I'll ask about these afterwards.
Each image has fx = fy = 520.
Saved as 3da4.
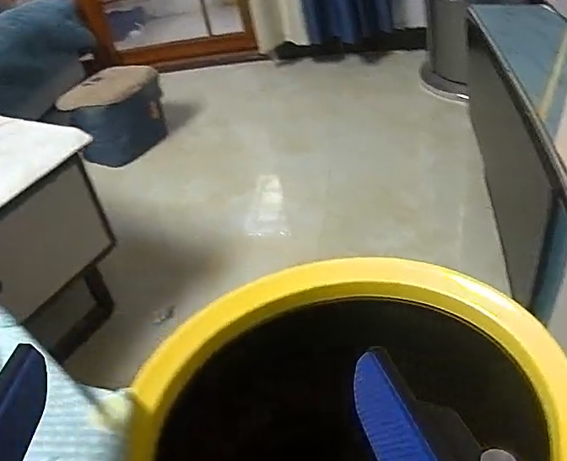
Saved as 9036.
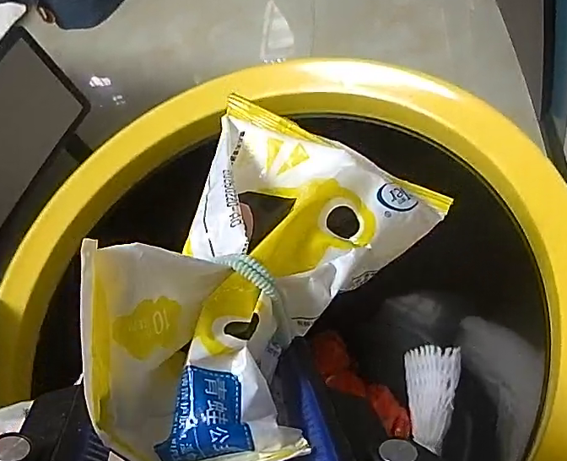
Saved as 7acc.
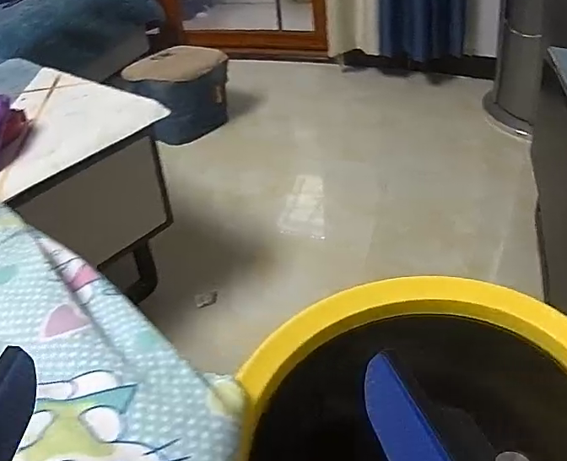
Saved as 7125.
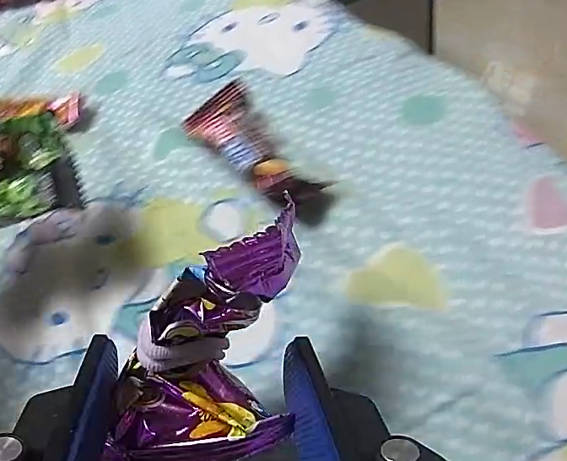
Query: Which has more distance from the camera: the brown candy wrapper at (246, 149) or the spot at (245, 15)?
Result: the spot at (245, 15)
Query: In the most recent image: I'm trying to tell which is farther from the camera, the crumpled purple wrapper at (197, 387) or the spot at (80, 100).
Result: the spot at (80, 100)
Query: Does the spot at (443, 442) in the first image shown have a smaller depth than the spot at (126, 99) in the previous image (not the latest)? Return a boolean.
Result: true
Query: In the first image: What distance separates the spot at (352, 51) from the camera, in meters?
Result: approximately 2.03 m
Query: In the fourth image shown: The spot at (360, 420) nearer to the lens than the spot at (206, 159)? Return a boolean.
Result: true
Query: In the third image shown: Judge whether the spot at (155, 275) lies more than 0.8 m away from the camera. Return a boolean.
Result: true
